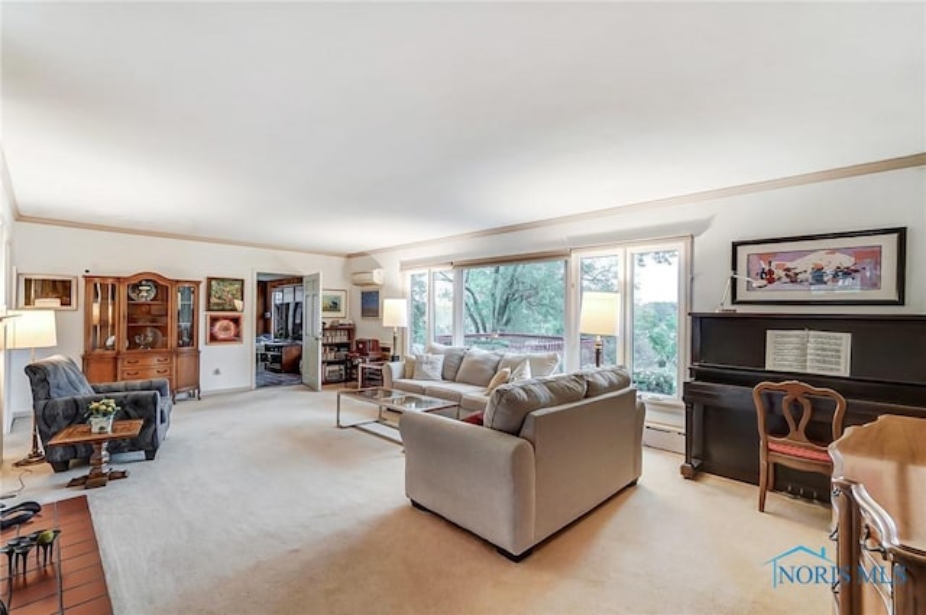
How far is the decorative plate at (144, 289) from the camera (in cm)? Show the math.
Endpoints: (127, 290), (157, 290)
True span ≈ 39.9 cm
Span in the image = 157 − 127 = 30 px
Focal length ≈ 420 px
Distance = focal length × true span / span in the image = 420 × 39.9 / 30 = 558.6 cm
